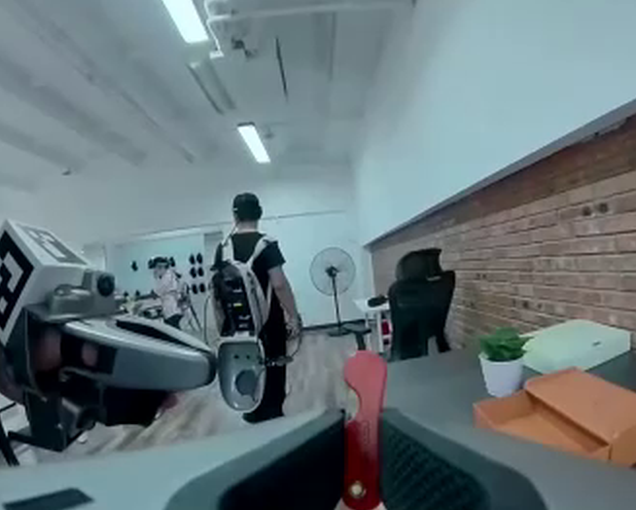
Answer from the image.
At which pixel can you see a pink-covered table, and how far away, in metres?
Not in frame
Q: distance between the distant person at (246,279) and the spot at (232,76)?
1.96 m
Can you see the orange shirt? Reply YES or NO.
NO
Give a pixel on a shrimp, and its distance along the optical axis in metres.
No shrimp in view
